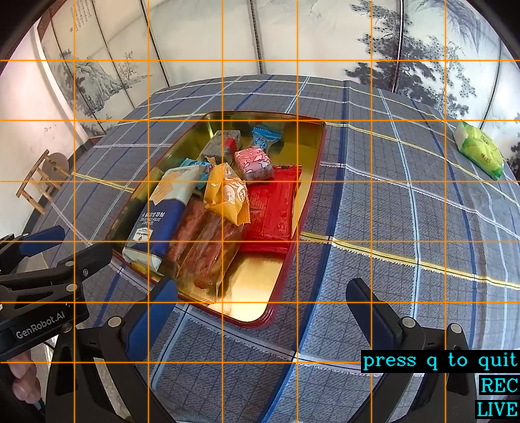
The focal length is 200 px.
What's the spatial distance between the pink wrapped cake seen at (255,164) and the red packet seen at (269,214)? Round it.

0.05 m

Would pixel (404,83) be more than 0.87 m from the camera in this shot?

No

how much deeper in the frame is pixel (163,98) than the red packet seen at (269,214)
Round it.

0.33 m

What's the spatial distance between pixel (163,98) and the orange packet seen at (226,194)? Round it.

0.62 m

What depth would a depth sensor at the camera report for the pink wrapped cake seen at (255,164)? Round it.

0.20 m

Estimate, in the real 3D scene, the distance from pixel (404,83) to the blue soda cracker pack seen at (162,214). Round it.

0.79 m

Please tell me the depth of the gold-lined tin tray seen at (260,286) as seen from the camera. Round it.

0.17 m

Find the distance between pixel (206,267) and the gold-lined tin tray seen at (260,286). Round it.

0.05 m

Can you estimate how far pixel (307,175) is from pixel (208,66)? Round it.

0.78 m

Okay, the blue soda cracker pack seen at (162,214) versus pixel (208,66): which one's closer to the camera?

The blue soda cracker pack seen at (162,214)

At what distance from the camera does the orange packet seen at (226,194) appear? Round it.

0.16 m

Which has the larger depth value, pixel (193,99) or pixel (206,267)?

Pixel (193,99)

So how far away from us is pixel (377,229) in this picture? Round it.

0.18 m

